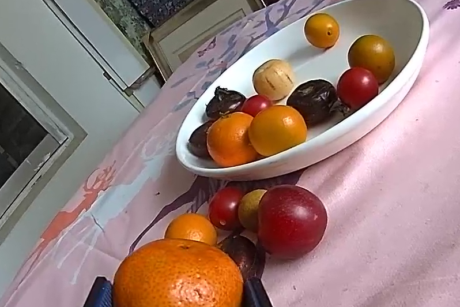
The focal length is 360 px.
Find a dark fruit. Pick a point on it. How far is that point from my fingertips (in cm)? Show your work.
Where the fingertips would meet: pixel (182, 294), depth ≈ 12.9 cm
Dark fruit: pixel (290, 213), depth ≈ 17.0 cm
Ahead = object depth - fingertip depth = 17.0 - 12.9 = 4.1 cm
Right of the fingertips ≈ 5.4 cm
Down from the fingertips ≈ -2.8 cm
Distance = √(ahead² + right² + down²) = √(4.1² + 5.4² + (-2.8)²) = 7.3 cm
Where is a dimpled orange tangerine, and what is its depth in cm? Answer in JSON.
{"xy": [175, 291], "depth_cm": 11.1}
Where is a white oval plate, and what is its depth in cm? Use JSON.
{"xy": [396, 18], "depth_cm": 24.1}
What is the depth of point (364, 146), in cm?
20.3
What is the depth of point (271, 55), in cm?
38.3
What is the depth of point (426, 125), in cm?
17.8
